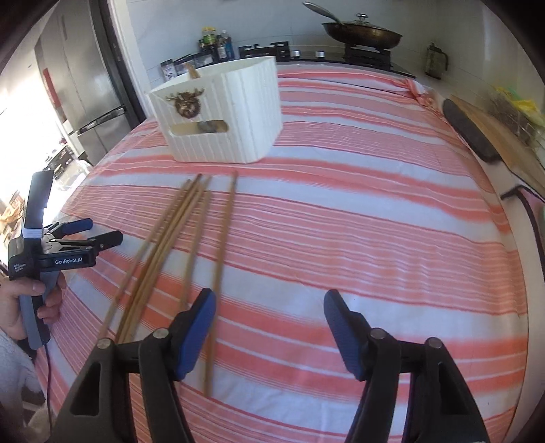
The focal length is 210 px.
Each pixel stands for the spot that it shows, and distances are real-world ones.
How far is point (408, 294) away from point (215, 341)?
0.518 ft

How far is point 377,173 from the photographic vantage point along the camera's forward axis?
22.0 cm

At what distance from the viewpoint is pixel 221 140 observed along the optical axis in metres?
0.237

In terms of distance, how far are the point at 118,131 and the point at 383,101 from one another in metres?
1.182

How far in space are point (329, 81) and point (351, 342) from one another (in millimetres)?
614

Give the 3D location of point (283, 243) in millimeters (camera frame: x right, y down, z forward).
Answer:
(13, 7, 184)

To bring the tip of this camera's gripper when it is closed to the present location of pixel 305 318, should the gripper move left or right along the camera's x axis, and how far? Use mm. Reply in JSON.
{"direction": "right", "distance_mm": 26}

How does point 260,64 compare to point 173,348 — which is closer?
point 173,348

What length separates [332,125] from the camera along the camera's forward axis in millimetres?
294

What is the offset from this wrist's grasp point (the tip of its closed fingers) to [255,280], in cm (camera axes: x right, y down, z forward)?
(-1.2, 0.0, 3.7)

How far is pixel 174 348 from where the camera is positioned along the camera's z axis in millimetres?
65

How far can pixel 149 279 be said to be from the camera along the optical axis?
17.5 cm

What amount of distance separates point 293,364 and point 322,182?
181 mm

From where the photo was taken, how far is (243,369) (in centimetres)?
12.6

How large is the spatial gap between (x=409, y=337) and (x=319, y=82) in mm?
595

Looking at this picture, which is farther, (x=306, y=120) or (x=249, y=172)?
(x=306, y=120)

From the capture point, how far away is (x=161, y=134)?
0.376 m

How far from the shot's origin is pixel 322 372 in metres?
0.119

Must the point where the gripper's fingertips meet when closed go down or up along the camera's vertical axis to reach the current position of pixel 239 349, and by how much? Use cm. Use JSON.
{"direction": "down", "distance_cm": 4.6}

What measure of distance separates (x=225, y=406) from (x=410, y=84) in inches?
28.32

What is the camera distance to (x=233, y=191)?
8.98 inches

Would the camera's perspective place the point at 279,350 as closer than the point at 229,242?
Yes

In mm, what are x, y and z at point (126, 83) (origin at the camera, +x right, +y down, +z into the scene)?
(-592, -630, 539)

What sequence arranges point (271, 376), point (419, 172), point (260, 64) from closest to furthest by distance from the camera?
1. point (271, 376)
2. point (260, 64)
3. point (419, 172)

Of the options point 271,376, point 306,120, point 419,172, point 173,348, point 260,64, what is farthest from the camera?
point 306,120

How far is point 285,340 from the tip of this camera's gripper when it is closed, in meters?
0.041

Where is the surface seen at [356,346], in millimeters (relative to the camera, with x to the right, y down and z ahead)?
(34, 43, 68)
